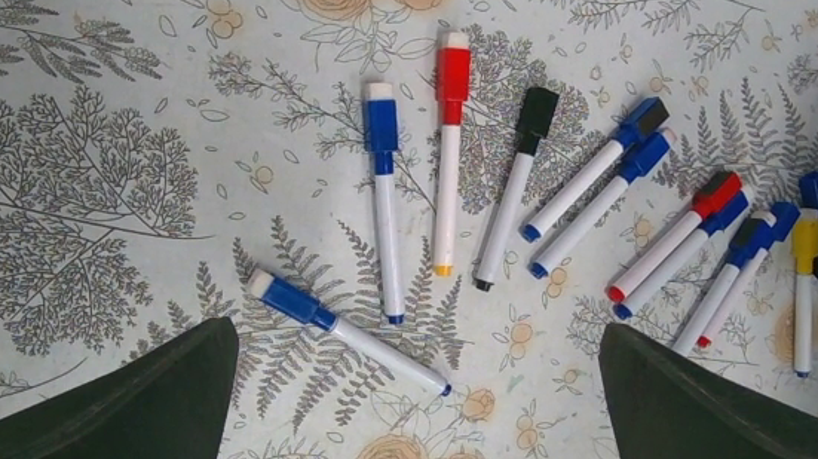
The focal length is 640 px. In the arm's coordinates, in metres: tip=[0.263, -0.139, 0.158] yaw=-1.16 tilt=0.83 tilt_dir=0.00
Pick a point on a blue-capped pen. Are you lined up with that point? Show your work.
Blue-capped pen: at (272, 288)
Going straight down, the gripper lands at: (292, 257)
Offset right in the picture ~ -0.011 m
Offset up in the picture ~ -0.013 m
Picture right, in the arm's axes = (cos(yaw), sin(yaw)) = (cos(-1.16), sin(-1.16)) = (0.399, -0.917)
Picture up, in the arm's axes = (-sin(yaw), cos(yaw)) = (0.917, 0.399)
Move = offset right * picture right + offset up * picture up = -0.011 * (0.399, -0.917) + (-0.013) * (0.917, 0.399) = (-0.016, 0.005) m
New position = tip + move = (0.263, -0.139) + (-0.016, 0.005) = (0.247, -0.134) m
Length of the move = sqrt((-0.016)**2 + 0.005**2) = 0.017 m
Lined up (within 0.02 m)? 0.017 < 0.02, so yes
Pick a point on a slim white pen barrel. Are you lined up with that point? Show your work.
Slim white pen barrel: at (346, 330)
Going straight down, the gripper lands at: (292, 257)
Offset right in the picture ~ 0.022 m
Offset up in the picture ~ -0.035 m
Picture right, in the arm's axes = (cos(yaw), sin(yaw)) = (cos(-1.16), sin(-1.16)) = (0.399, -0.917)
Picture up, in the arm's axes = (-sin(yaw), cos(yaw)) = (0.917, 0.399)
Move = offset right * picture right + offset up * picture up = 0.022 * (0.399, -0.917) + (-0.035) * (0.917, 0.399) = (-0.023, -0.034) m
New position = tip + move = (0.263, -0.139) + (-0.023, -0.034) = (0.240, -0.173) m
Length of the move = sqrt((-0.023)**2 + (-0.034)**2) = 0.041 m
Lined up (within 0.02 m)? 0.041 >= 0.02, so no
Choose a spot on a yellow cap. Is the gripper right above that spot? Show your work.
Yellow cap: at (805, 239)
Going straight down, the gripper lands at: (292, 257)
Offset right in the picture ~ 0.321 m
Offset up in the picture ~ -0.005 m, ignoring height (the point only appears above the landing spot because of the viewpoint)
Picture right, in the arm's axes = (cos(yaw), sin(yaw)) = (cos(-1.16), sin(-1.16)) = (0.399, -0.917)
Picture up, in the arm's axes = (-sin(yaw), cos(yaw)) = (0.917, 0.399)
Move = offset right * picture right + offset up * picture up = 0.321 * (0.399, -0.917) + (-0.005) * (0.917, 0.399) = (0.123, -0.296) m
New position = tip + move = (0.263, -0.139) + (0.123, -0.296) = (0.386, -0.435) m
Length of the move = sqrt(0.123**2 + (-0.296)**2) = 0.321 m
Lined up (within 0.02 m)? 0.321 >= 0.02, so no
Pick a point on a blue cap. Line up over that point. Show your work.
Blue cap: at (814, 181)
Going straight down, the gripper lands at: (292, 257)
Offset right in the picture ~ 0.325 m
Offset up in the picture ~ 0.032 m
Picture right, in the arm's axes = (cos(yaw), sin(yaw)) = (cos(-1.16), sin(-1.16)) = (0.399, -0.917)
Picture up, in the arm's axes = (-sin(yaw), cos(yaw)) = (0.917, 0.399)
Move = offset right * picture right + offset up * picture up = 0.325 * (0.399, -0.917) + 0.032 * (0.917, 0.399) = (0.159, -0.285) m
New position = tip + move = (0.263, -0.139) + (0.159, -0.285) = (0.422, -0.424) m
Length of the move = sqrt(0.159**2 + (-0.285)**2) = 0.326 m
Already lined up (within 0.02 m)? 0.326 >= 0.02, so no
